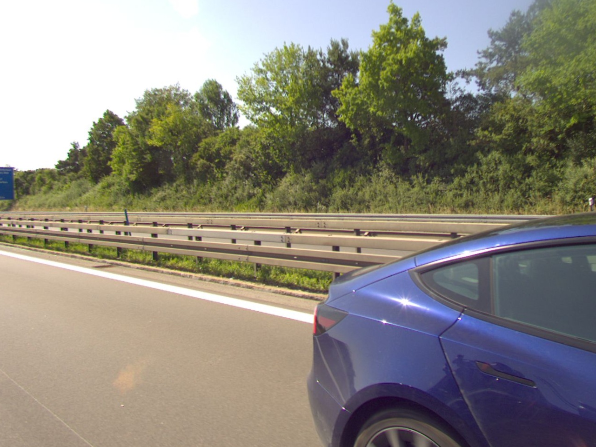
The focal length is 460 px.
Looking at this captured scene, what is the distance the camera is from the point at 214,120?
50184 mm

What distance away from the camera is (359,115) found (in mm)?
29669

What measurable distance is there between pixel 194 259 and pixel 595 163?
1924cm

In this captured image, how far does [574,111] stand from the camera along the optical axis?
20102 millimetres

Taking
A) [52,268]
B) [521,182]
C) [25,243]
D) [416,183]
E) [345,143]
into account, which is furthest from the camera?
[345,143]

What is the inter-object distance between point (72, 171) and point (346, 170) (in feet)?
205

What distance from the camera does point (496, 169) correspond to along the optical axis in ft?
78.3

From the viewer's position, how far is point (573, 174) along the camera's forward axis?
2084 centimetres

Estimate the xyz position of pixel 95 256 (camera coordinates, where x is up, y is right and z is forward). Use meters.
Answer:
(-0.88, -5.76, 13.93)

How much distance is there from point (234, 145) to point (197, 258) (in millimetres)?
35395

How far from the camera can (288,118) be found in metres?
36.0

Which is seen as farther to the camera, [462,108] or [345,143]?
[345,143]

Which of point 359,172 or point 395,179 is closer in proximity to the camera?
point 395,179

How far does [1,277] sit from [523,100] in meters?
24.0

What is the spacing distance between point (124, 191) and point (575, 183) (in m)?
49.9

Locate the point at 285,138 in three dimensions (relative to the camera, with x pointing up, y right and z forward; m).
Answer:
(7.09, -0.96, 39.52)

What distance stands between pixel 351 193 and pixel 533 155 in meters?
11.5

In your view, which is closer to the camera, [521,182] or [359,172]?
[521,182]

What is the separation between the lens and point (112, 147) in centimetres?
6728

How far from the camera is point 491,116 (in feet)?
79.9

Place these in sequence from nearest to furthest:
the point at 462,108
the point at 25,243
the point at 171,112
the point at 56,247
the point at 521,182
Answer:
the point at 56,247 → the point at 25,243 → the point at 521,182 → the point at 462,108 → the point at 171,112

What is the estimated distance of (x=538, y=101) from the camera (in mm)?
23897

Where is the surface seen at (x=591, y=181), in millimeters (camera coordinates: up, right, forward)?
(1841, 13413, 20118)
